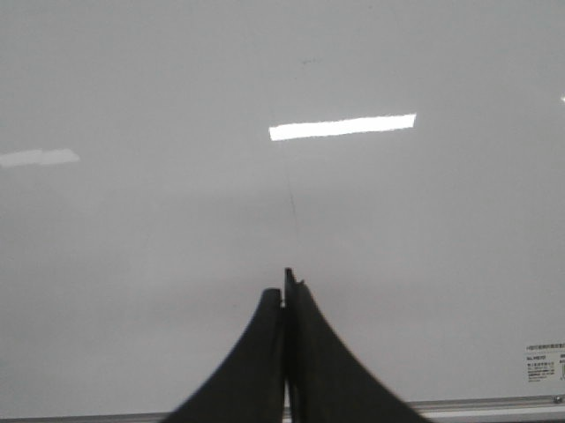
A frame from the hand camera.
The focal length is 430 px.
1. Which side is the whiteboard at (133, 265) on compared to the small label in the image, right or left?
left
2. Which way, up or down in the image, would the whiteboard at (133, 265) have to slide to end up at the small label?
down
